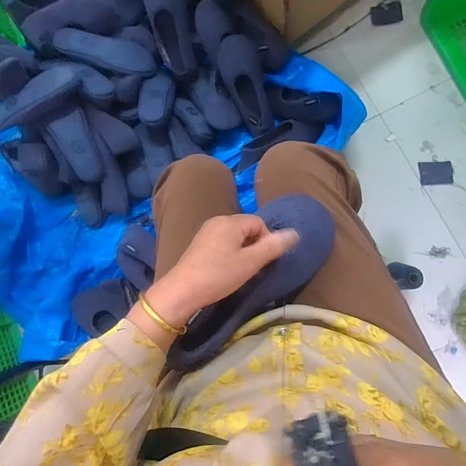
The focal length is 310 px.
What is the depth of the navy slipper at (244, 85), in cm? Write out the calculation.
Opposite edges: (230, 34), (258, 134)
Actual span parallel to the image plane ≈ 26.7 cm
Span in the image = √((258 - 230)² + (134 - 34)²) = 104 px
Depth = focal length × actual span / span in the image = 310 × 26.7 / 104 = 79.6 cm
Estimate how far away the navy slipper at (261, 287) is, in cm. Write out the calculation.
Opposite edges: (304, 194), (192, 370)
Actual span parallel to the image plane ≈ 23.6 cm
Span in the image = √((304 - 192)² + (370 - 194)²) = 209 px
Depth = focal length × actual span / span in the image = 310 × 23.6 / 209 = 35.0 cm
